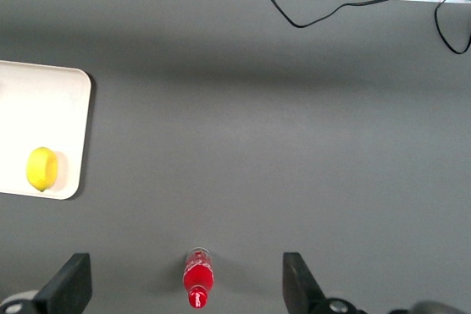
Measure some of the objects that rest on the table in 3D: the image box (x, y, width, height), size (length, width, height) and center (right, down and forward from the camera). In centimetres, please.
1. red bottle: [183, 248, 31, 61]; [4.8, 4.3, 18.6]; [-6.4, 20.0, 57.4] cm

